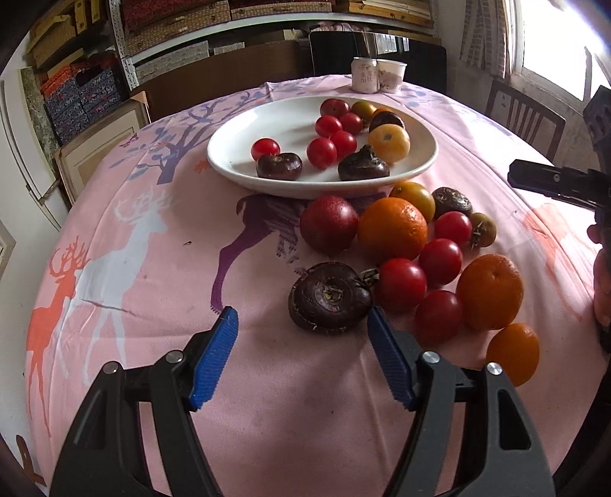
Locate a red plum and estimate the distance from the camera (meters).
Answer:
[329, 224], 0.142 meters

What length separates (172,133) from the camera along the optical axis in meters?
0.384

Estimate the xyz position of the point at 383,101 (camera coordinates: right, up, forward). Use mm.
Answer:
(169, 311, 393)

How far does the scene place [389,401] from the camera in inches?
3.85

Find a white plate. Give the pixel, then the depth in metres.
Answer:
[237,161], 0.241 metres

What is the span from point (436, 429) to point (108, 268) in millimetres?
260

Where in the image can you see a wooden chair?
[523, 119]

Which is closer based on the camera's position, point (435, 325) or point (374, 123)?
point (435, 325)

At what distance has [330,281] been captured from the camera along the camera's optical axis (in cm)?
12.7

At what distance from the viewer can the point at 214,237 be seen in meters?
0.185

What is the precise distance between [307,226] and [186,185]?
177mm

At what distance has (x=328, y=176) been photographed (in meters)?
0.210

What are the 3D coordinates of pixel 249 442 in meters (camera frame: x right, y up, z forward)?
(-0.027, -0.097, 0.089)

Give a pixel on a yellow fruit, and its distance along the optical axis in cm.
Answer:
(390,143), 19.7 cm

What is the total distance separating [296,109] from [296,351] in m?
0.328

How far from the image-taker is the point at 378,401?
9.9 centimetres

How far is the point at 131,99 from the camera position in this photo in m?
0.731

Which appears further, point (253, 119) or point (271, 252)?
point (253, 119)

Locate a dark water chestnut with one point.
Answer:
(330, 298)

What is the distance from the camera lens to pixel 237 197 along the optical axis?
21.4cm

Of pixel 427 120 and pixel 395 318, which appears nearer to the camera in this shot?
pixel 395 318

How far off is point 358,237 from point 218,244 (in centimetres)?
10.8
